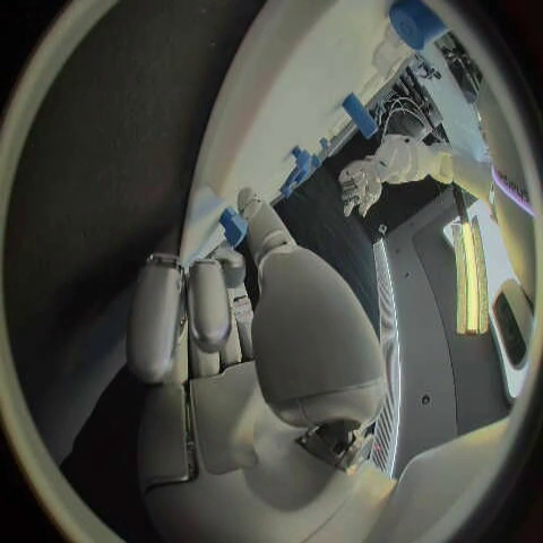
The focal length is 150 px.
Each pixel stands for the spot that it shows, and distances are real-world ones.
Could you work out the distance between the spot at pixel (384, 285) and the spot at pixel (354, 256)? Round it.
Roughly 0.7 m.
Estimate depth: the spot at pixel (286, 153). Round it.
Approximately 0.1 m.
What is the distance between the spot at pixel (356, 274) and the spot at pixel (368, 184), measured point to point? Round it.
About 1.4 m apart.
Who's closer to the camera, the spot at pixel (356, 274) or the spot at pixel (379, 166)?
Closer: the spot at pixel (379, 166)
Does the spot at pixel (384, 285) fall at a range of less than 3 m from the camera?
Yes.
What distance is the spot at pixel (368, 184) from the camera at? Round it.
It's 0.3 m away.
